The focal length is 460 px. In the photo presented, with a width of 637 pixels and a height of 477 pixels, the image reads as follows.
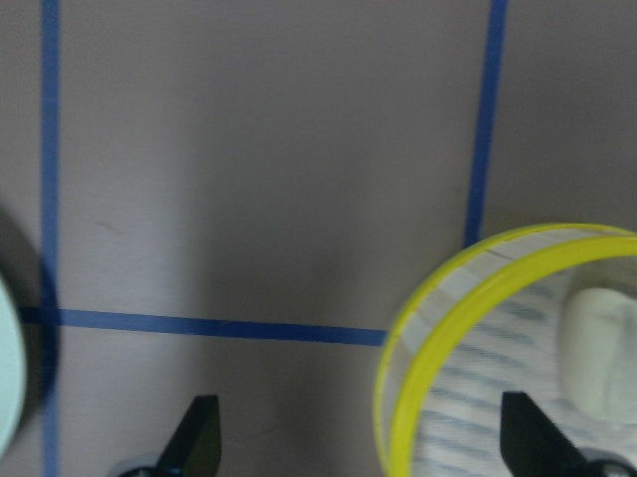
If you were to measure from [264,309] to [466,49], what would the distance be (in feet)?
0.616

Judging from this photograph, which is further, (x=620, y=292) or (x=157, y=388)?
(x=157, y=388)

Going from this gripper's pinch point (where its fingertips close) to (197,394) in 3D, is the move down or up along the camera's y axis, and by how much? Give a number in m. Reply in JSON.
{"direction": "down", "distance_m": 0.035}

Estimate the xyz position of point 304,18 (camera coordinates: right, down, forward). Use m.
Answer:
(-0.010, -0.120, 0.252)

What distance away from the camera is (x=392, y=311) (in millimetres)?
273

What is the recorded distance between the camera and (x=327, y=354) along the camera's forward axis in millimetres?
275

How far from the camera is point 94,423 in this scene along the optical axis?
274 mm

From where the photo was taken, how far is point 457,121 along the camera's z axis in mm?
262

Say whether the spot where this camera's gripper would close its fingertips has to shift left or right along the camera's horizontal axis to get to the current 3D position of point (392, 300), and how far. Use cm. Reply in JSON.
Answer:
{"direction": "right", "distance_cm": 2.9}

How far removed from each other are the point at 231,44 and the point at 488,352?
22.0 cm

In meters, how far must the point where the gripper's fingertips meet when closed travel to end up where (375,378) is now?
0.121

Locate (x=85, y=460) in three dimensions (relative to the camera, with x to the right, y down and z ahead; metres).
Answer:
(-0.143, 0.135, 0.276)

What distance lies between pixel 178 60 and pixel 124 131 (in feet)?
0.162

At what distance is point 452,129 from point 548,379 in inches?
5.83

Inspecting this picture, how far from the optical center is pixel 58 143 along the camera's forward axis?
254 millimetres

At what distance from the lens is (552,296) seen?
250mm

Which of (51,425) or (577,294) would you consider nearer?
(577,294)

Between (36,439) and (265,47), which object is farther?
(36,439)

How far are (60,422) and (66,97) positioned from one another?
0.620ft

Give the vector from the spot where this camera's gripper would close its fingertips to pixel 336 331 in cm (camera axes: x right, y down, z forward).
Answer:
(-0.4, -0.3, 11.2)

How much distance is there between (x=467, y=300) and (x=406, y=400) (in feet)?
0.183

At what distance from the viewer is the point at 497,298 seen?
21.0cm

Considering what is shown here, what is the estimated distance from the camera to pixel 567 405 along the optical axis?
0.250 metres

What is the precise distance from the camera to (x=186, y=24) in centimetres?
24.9

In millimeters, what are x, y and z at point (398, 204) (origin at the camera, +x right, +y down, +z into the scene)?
(44, -19, 266)
